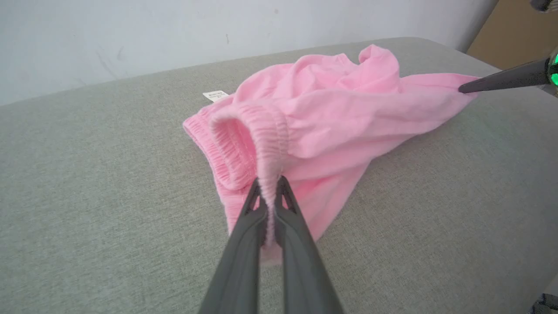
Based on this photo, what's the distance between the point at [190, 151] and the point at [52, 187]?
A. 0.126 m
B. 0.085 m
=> A
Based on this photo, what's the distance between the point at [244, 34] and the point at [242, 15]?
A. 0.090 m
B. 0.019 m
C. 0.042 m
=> C
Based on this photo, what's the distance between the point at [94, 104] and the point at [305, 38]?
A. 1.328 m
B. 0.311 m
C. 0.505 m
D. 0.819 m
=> C
